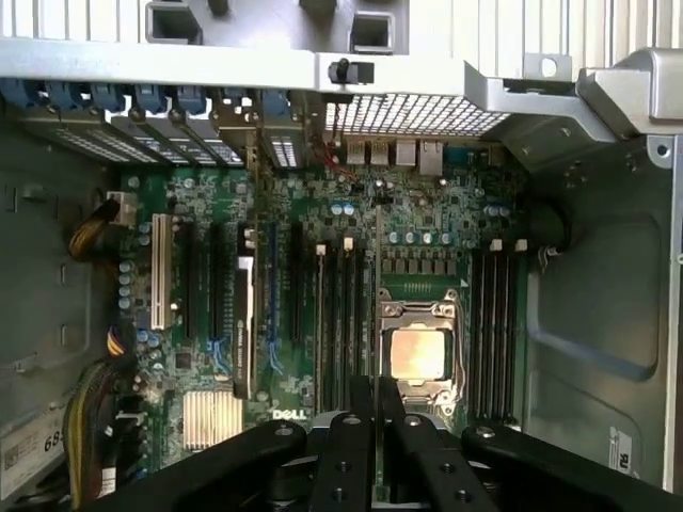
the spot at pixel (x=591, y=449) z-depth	26.0 cm.
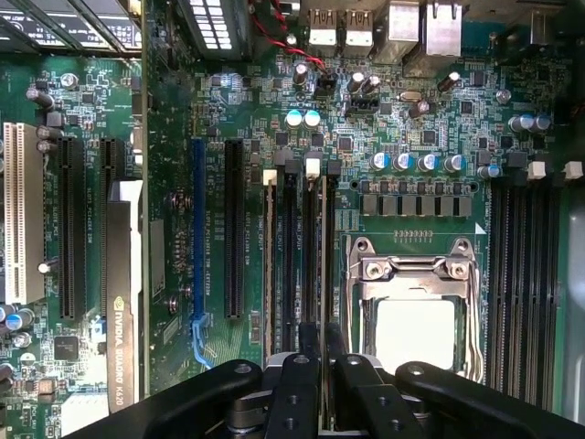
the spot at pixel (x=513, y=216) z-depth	19.4 cm.
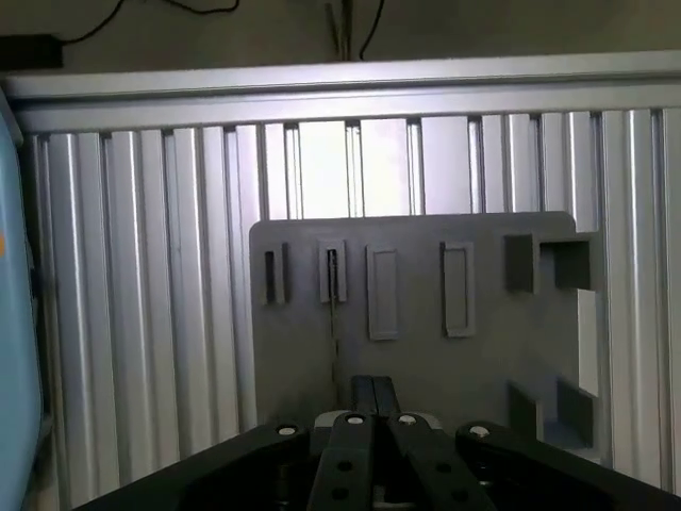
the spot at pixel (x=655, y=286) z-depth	27.6 cm.
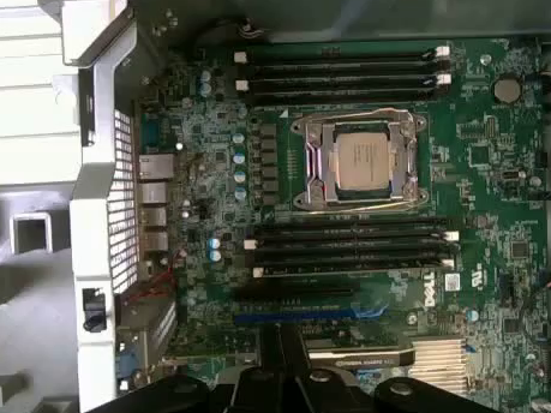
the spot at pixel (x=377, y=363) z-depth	29.8 cm.
